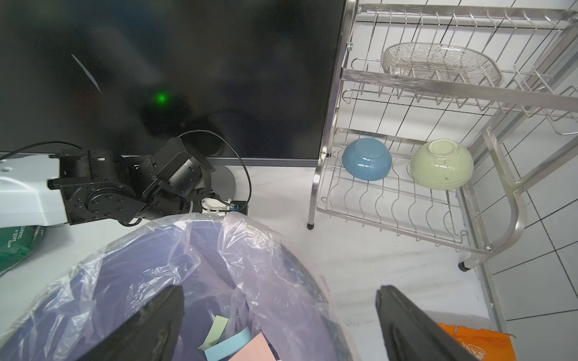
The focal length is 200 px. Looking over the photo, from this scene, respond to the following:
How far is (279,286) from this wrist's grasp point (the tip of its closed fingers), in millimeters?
71

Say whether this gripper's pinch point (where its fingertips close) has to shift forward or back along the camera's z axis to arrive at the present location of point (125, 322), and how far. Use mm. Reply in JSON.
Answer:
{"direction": "back", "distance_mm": 26}

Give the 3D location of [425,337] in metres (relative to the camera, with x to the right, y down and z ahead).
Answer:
(0.046, 0.047, 0.064)

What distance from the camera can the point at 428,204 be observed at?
49.8 centimetres

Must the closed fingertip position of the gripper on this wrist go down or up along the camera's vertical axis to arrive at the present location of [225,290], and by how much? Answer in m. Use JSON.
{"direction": "down", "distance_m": 0.077}

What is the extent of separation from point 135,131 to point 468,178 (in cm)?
65.5

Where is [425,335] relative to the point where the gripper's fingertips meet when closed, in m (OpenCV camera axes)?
(0.046, -0.004, -0.030)

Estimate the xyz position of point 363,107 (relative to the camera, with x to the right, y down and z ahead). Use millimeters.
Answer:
(227, -187, 553)

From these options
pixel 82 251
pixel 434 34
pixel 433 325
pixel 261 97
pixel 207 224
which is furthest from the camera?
pixel 82 251

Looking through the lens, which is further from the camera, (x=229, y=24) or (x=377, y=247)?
(x=377, y=247)

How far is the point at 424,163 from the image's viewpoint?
44.3 centimetres

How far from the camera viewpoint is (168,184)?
275mm

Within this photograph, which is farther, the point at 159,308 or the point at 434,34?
the point at 434,34

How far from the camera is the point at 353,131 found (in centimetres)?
56.9

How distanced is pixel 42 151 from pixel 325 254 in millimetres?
460

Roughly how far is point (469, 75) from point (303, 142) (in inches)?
10.10

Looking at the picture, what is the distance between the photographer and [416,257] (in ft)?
1.40

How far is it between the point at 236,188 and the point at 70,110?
1.119 feet

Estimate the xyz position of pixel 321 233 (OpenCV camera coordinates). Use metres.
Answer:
(0.094, 0.114, 0.469)

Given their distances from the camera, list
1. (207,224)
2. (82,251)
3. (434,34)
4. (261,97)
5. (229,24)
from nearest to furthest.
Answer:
(207,224) → (229,24) → (261,97) → (434,34) → (82,251)

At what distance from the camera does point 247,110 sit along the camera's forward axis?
0.32m

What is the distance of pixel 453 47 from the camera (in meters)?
0.32

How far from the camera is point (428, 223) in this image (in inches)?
18.32

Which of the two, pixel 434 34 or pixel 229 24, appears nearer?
pixel 229 24

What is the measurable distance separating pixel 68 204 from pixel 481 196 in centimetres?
79.0

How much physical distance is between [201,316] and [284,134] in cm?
27.8

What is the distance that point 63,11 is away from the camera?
23.6cm
